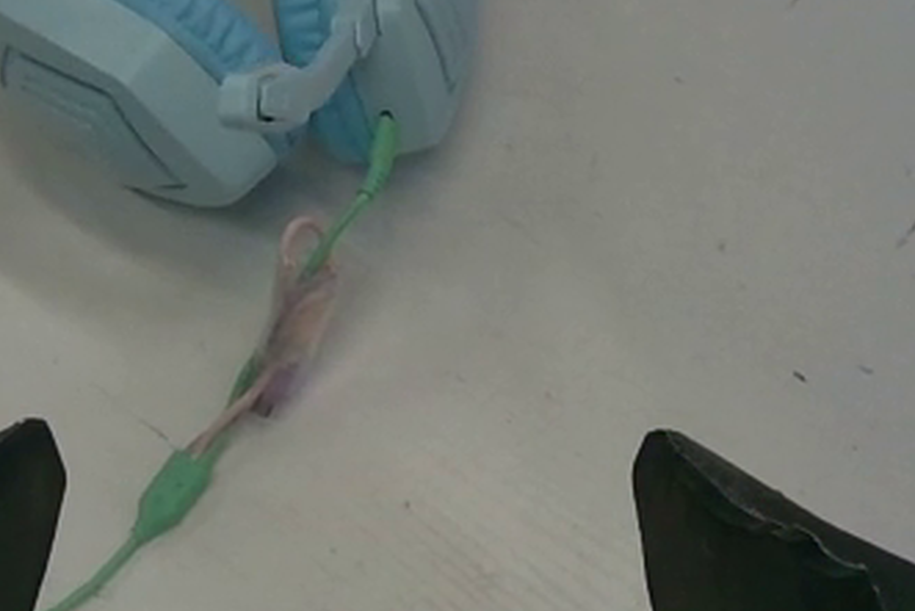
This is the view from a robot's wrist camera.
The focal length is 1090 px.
Direction to move the gripper sideways, toward the headphones at x=120, y=62: left.
Since the mic boom at x=310, y=81 won't move, the headphones at x=120, y=62 must go to the right in the image to meet it.
